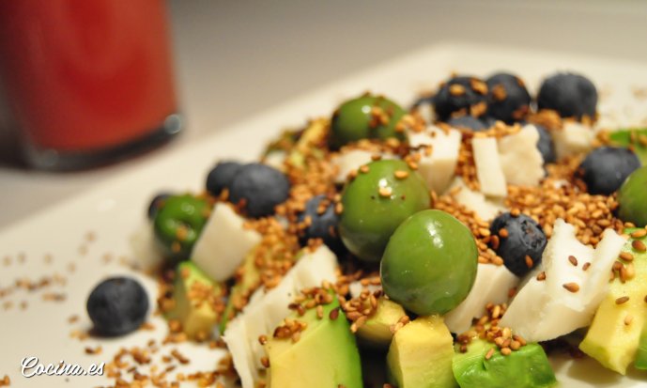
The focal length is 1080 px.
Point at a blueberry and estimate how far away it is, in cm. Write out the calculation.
Position in the image: (607, 169)
Endpoints: (582, 180), (637, 156)
Apparent size = √((637 − 582)² + (180 − 156)²) = 60 px
True size ≈ 1.4 cm
Distance = focal length × true size / apparent size = 1080 × 1.4 / 60 = 25.2 cm
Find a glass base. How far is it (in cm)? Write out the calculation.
Position in the image: (104, 153)
Endpoints: (29, 164), (181, 129)
Apparent size = √((181 − 29)² + (164 − 129)²) = 156 px
True size ≈ 5.3 cm
Distance = focal length × true size / apparent size = 1080 × 5.3 / 156 = 36.7 cm
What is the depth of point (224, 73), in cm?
48.5
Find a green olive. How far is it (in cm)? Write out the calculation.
Position in the image: (429, 263)
Endpoints: (412, 311), (448, 213)
Apparent size = √((448 − 412)² + (311 − 213)²) = 104 px
True size ≈ 2.2 cm
Distance = focal length × true size / apparent size = 1080 × 2.2 / 104 = 22.8 cm
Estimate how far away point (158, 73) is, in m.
0.372
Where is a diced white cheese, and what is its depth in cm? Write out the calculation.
Position in the image: (551, 292)
Endpoints: (522, 335), (610, 229)
Apparent size = √((610 − 522)² + (335 − 229)²) = 138 px
True size ≈ 2.9 cm
Distance = focal length × true size / apparent size = 1080 × 2.9 / 138 = 22.7 cm
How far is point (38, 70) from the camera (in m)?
0.344
